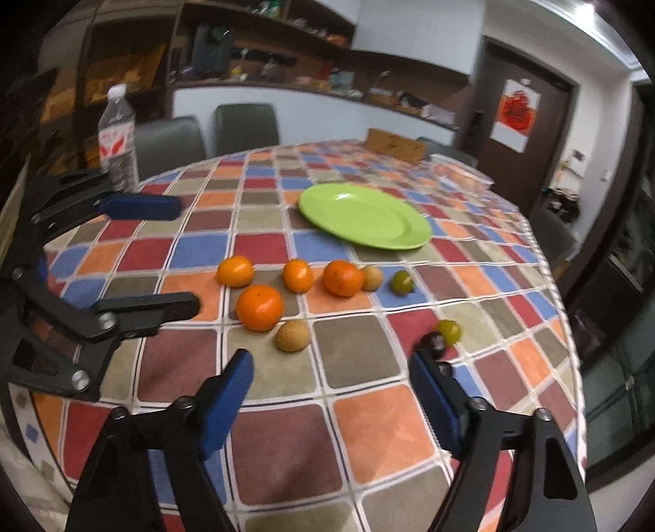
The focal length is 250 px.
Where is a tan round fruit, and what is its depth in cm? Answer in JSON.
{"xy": [292, 337], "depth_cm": 18.9}
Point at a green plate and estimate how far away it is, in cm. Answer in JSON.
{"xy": [364, 217], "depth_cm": 40.8}
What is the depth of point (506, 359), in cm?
23.1
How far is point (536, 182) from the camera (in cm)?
164.7
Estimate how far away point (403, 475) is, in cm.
13.4
